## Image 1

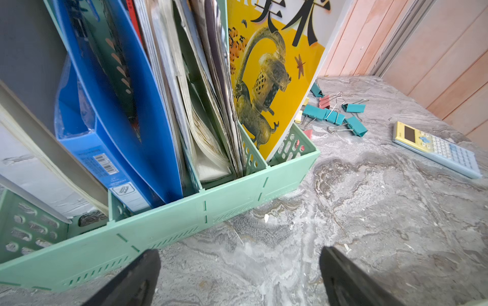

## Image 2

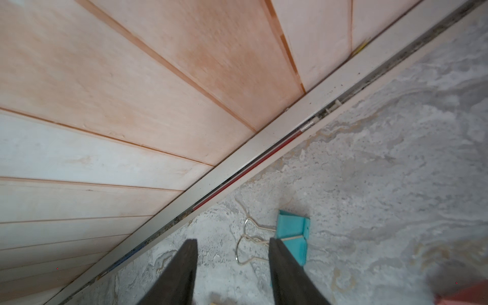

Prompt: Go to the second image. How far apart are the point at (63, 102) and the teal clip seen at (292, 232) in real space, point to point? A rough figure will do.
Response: 17 centimeters.

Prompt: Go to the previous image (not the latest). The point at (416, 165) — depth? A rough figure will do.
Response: 36 centimeters.

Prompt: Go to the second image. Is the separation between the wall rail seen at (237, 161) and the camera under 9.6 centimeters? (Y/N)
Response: N.

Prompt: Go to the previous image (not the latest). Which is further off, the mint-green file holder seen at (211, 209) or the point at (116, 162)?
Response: The mint-green file holder seen at (211, 209).

